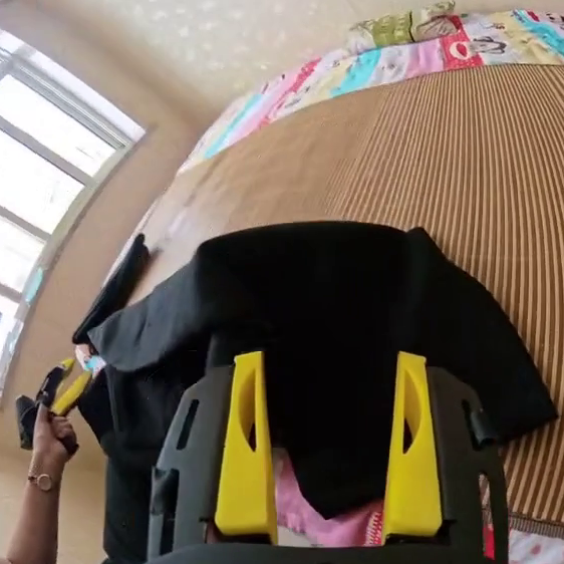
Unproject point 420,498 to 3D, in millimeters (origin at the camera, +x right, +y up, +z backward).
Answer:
(33, -51, -48)

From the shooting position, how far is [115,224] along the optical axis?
1.582 metres

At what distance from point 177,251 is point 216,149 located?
0.629 meters

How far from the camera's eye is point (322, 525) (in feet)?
0.580

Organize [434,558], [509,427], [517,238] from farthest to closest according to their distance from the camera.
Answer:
[517,238] > [509,427] > [434,558]

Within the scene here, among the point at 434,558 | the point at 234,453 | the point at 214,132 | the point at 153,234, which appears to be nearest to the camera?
the point at 434,558

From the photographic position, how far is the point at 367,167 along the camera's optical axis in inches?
17.09

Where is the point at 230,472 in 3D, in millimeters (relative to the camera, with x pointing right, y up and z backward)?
(-15, -48, -62)

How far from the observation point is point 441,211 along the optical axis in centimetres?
30.1

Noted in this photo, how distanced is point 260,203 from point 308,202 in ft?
0.461

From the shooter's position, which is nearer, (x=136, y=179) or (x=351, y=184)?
(x=351, y=184)

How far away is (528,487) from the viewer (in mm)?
108

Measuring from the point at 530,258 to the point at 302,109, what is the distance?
80.8cm

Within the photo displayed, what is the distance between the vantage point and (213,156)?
110.7cm

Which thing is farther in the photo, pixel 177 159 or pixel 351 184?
pixel 177 159

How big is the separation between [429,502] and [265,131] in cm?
99.7

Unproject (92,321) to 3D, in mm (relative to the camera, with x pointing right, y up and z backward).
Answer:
(-597, -85, -788)

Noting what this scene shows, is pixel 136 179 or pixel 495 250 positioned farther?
pixel 136 179

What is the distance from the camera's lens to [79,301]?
4.688 feet

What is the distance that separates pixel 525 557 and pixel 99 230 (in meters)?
1.991

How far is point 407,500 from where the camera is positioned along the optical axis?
0.158ft

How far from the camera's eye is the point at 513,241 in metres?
0.225

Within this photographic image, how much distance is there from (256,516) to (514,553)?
21.8 cm
